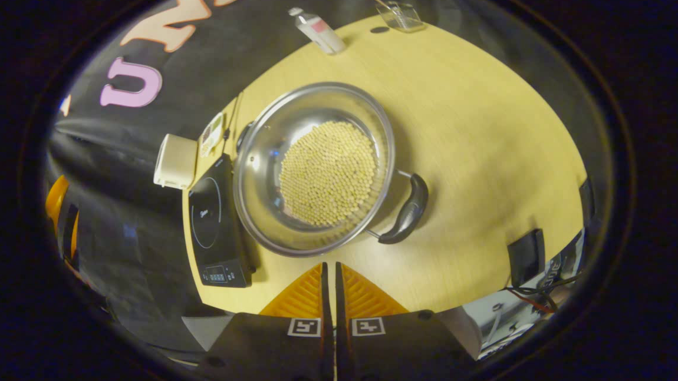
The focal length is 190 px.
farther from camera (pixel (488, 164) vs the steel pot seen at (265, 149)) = steel pot seen at (265, 149)
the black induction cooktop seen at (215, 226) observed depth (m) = 0.381
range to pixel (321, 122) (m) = 0.316
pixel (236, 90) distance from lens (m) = 0.534
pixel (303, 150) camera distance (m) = 0.330
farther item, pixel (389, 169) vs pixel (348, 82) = pixel (348, 82)
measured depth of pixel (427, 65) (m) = 0.257
